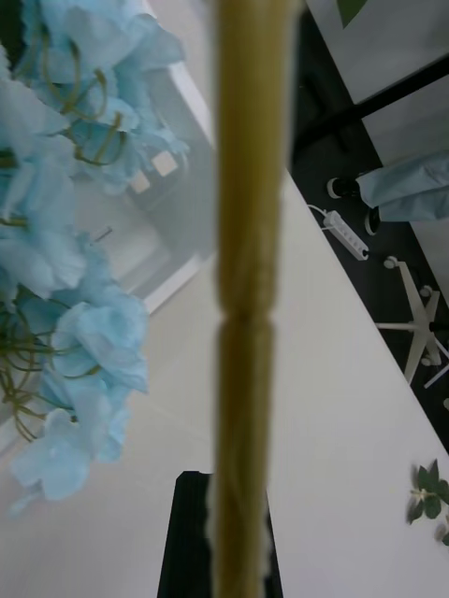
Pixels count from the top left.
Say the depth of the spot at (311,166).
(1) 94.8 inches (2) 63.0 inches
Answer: 2
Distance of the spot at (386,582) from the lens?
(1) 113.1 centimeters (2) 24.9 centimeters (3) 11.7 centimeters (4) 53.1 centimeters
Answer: 4
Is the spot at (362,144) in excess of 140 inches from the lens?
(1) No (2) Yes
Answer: 1
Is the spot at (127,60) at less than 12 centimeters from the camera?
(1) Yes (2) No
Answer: 2
